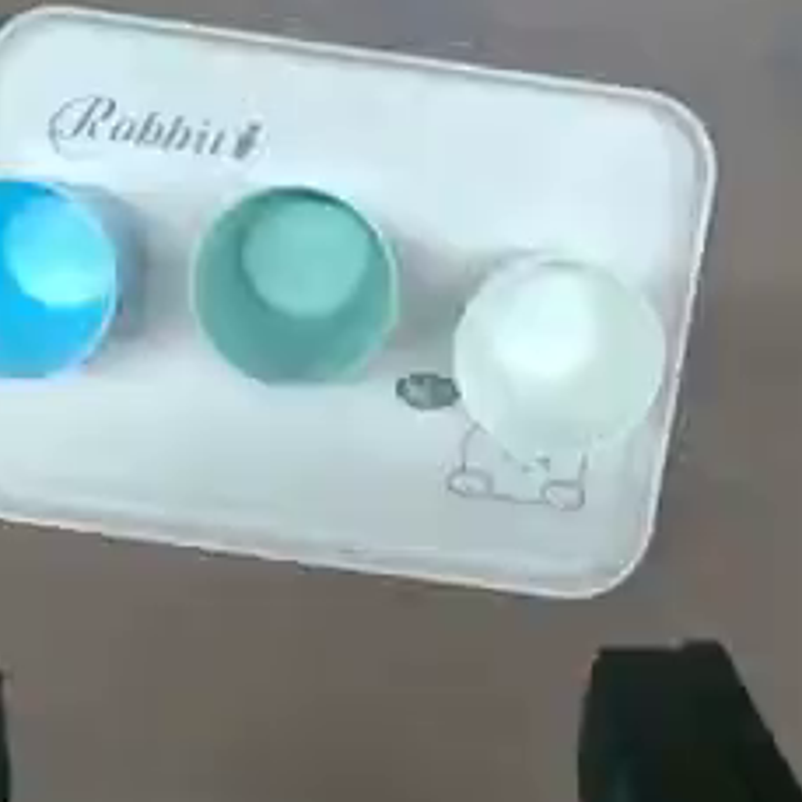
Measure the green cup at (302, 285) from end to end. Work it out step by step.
Actual size ~ 8.1 cm
Edges: (194, 285), (397, 285)
Size in pixels = 397 - 194 = 203 px
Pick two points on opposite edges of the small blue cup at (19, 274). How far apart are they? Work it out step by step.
Actual size ~ 7.4 cm
Edges: (19, 180), (19, 376)
Size in pixels = 376 - 180 = 196 px
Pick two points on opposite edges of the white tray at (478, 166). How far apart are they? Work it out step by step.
Actual size ~ 22.2 cm
Edges: (283, 557), (357, 51)
Size in pixels = sqrt((357 - 283)**2 + (557 - 51)**2) = 511 px
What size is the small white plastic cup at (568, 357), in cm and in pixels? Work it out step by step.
Actual size ~ 9.1 cm
Edges: (453, 357), (667, 357)
Size in pixels = 667 - 453 = 214 px
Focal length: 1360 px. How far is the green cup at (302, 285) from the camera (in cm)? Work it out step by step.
Distance = focal length * actual size / size in pixels = 1360 * 8.1 / 203 = 54.3 cm
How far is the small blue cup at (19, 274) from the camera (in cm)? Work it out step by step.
Distance = focal length * actual size / size in pixels = 1360 * 7.4 / 196 = 51.3 cm
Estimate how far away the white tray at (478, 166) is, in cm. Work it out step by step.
Distance = focal length * actual size / size in pixels = 1360 * 22.2 / 511 = 59.1 cm
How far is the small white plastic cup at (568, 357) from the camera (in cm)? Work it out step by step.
Distance = focal length * actual size / size in pixels = 1360 * 9.1 / 214 = 57.8 cm
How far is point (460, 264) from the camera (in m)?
0.576
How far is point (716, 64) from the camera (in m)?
0.565
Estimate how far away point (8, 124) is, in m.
0.567
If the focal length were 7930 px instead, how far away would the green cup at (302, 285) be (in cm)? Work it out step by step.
Distance = focal length * actual size / size in pixels = 7930 * 8.1 / 203 = 316.4 cm
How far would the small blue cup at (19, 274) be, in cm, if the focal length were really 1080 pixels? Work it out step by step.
Distance = focal length * actual size / size in pixels = 1080 * 7.4 / 196 = 40.8 cm
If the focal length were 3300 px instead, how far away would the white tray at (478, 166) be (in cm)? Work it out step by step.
Distance = focal length * actual size / size in pixels = 3300 * 22.2 / 511 = 143.4 cm
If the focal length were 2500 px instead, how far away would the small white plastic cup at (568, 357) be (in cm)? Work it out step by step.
Distance = focal length * actual size / size in pixels = 2500 * 9.1 / 214 = 106.3 cm
